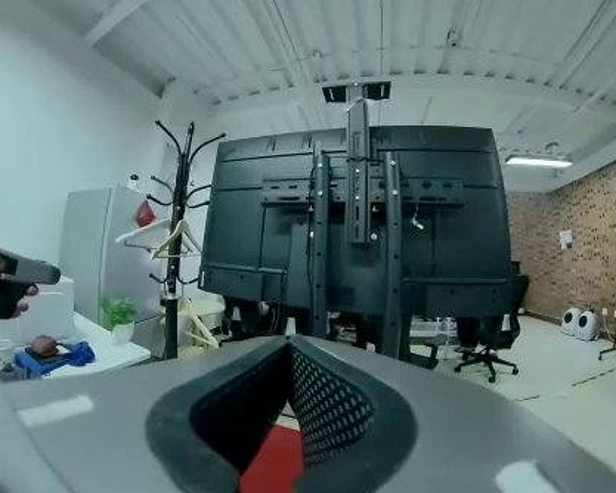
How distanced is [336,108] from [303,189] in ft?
6.683

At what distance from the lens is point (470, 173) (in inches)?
25.61

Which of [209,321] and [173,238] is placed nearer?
[173,238]

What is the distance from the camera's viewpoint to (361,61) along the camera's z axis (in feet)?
5.014

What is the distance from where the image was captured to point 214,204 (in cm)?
87.7

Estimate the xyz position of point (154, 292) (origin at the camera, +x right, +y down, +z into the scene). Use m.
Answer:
(-1.004, 0.323, 1.273)

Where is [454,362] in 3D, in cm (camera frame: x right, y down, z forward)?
(154.8, 124.7, 201.9)

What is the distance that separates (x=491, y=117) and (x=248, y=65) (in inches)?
106.03

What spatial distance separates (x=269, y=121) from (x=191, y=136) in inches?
77.51

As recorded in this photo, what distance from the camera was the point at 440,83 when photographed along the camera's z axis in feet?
5.028

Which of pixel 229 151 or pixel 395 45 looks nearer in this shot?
pixel 229 151

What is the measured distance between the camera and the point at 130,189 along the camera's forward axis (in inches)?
41.03

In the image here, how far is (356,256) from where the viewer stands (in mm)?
689

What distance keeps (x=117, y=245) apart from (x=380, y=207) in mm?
1307

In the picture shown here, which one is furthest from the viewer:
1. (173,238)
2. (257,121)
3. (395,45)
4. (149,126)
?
(257,121)

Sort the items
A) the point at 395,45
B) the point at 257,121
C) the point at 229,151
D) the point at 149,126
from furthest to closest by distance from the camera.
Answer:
the point at 257,121 → the point at 149,126 → the point at 395,45 → the point at 229,151

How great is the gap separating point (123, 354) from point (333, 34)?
2.293 metres

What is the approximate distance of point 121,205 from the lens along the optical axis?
99.4 centimetres

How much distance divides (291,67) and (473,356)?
3182 millimetres

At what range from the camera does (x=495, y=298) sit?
23.52 inches

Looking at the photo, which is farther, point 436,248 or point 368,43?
point 368,43

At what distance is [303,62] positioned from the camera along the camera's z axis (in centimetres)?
157.1

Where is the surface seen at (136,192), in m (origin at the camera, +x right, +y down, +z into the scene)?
(-1.019, -0.307, 1.089)
